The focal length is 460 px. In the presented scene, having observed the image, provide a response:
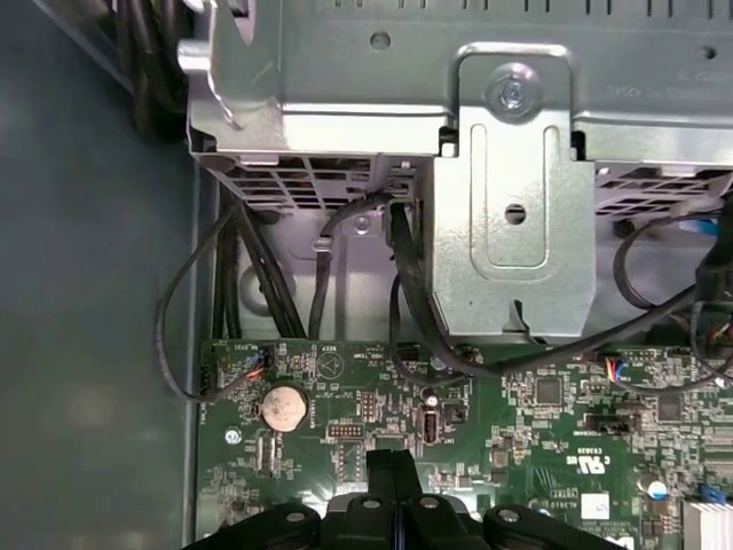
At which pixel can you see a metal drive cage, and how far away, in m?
[504,172], 0.134 m

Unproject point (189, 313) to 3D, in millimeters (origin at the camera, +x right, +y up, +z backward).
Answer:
(-78, -15, -202)

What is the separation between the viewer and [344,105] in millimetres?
134

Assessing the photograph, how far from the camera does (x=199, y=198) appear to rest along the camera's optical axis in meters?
0.21

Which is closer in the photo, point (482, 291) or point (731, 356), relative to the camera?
point (482, 291)

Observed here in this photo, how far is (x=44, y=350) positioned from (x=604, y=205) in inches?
8.30

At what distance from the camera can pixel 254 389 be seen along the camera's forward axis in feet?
0.69

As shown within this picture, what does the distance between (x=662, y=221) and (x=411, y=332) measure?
132mm

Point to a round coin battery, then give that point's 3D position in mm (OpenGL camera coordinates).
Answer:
(283, 406), at (-36, -57, -204)

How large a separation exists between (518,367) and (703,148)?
107mm

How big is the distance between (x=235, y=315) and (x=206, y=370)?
0.03 metres

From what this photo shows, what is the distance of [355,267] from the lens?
0.747ft

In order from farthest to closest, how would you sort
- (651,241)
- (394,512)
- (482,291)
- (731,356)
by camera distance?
(651,241) → (731,356) → (482,291) → (394,512)

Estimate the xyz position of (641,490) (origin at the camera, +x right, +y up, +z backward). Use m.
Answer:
(0.130, -0.099, -0.211)

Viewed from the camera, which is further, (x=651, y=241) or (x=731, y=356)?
(x=651, y=241)

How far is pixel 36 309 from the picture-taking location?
4.18 inches

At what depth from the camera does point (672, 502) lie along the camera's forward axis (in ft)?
0.69

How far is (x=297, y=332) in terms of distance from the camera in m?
0.22

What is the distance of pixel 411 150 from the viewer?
5.35 inches
